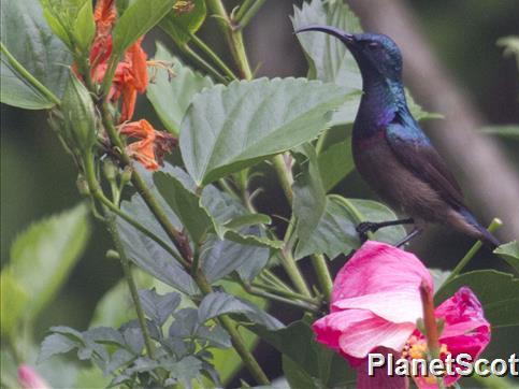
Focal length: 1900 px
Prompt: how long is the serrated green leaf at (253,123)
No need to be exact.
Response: 66 mm.

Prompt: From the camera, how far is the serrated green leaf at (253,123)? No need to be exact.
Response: 694 mm.

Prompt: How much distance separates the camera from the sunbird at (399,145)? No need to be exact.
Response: 843 mm.

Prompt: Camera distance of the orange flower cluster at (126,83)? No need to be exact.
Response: 709 mm.

